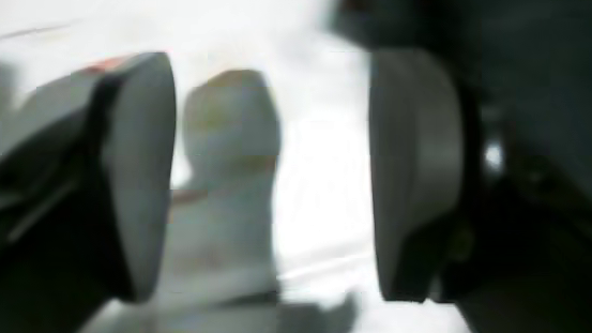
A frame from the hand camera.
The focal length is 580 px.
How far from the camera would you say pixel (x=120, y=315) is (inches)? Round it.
6

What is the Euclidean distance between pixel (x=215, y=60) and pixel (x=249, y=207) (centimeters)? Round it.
4

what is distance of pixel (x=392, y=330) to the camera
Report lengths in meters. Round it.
0.18

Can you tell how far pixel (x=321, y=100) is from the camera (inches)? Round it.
7

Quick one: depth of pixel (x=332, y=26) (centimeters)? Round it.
17

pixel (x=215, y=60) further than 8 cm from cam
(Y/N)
Y

